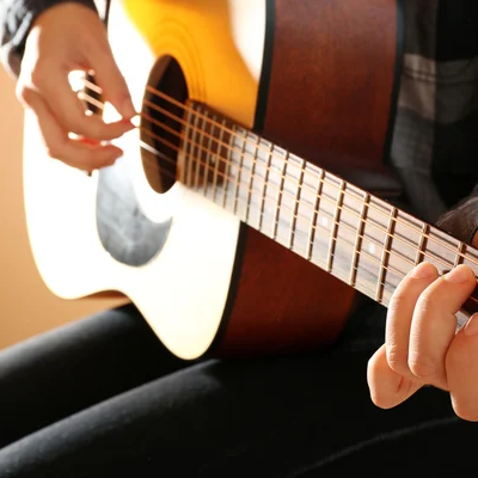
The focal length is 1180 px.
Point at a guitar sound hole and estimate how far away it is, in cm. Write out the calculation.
Location: (163, 123)
Edges: (159, 192), (167, 56)
Apparent size = sqrt((167 - 159)^2 + (192 - 56)^2) = 136 px
Real size: about 9.8 cm
Distance from the camera = focal length * real size / apparent size = 1180 * 9.8 / 136 = 85.0 cm
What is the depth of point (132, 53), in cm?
88.6
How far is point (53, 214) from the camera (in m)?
1.016
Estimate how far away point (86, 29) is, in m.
0.850
